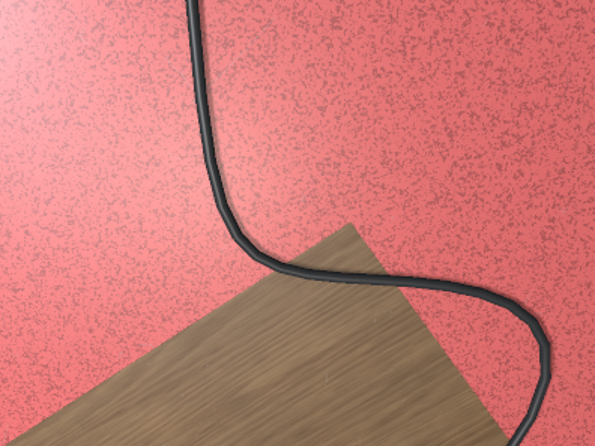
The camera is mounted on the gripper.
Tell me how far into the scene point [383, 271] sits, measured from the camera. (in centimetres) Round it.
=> 40 cm
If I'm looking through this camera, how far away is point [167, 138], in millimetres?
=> 371 mm
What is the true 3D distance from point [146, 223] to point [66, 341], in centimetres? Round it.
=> 9 cm
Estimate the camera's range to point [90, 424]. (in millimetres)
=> 432 mm
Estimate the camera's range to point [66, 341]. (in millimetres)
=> 412 mm
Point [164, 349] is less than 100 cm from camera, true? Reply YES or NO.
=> YES
